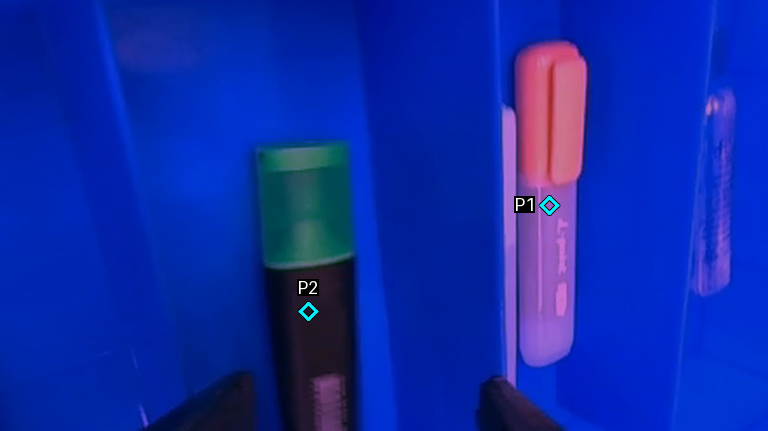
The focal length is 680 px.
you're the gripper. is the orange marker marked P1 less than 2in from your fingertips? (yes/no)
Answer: no
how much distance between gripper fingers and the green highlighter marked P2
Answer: about 2in
